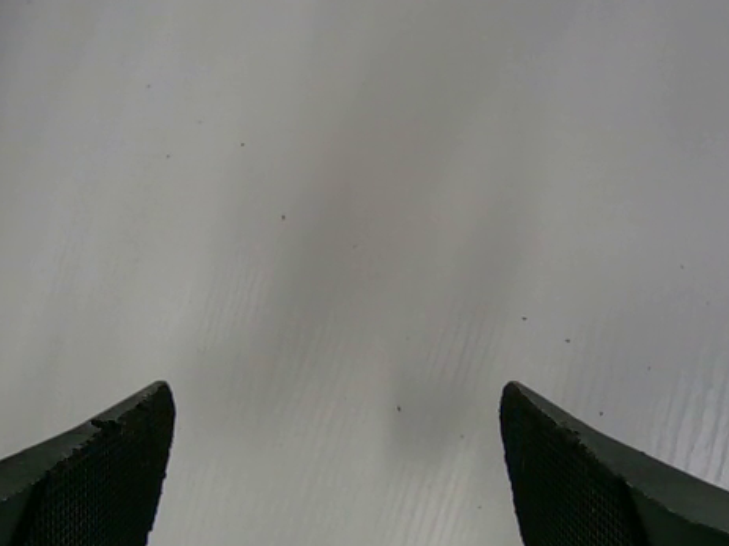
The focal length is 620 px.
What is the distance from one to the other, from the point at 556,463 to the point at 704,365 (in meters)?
0.18

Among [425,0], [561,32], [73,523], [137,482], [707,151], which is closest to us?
[73,523]

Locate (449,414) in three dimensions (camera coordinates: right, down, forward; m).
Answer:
(0.038, 0.064, 0.277)

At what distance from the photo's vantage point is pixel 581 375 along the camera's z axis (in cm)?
26.5

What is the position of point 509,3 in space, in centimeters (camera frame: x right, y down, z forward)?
(6.8, -12.7, 30.0)

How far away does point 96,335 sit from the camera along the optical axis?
333 mm

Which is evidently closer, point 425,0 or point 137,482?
point 137,482

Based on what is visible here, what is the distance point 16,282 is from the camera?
0.35m

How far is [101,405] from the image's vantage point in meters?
0.33

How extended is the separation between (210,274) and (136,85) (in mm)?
122

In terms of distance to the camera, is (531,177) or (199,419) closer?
(531,177)

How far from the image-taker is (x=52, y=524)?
0.08 m

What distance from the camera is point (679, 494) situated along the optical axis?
81mm

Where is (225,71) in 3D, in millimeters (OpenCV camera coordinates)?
(-75, -108, 337)

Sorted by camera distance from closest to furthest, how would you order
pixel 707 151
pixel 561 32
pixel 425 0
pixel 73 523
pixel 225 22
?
pixel 73 523, pixel 707 151, pixel 561 32, pixel 425 0, pixel 225 22

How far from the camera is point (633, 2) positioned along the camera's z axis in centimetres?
28.4

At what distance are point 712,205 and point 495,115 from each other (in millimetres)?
101

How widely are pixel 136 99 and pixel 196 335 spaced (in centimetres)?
14.1

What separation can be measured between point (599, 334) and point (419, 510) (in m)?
0.11

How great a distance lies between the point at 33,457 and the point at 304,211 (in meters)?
0.23

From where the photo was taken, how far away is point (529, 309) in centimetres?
27.5

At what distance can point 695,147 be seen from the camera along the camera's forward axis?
26.7cm

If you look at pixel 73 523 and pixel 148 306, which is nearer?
pixel 73 523
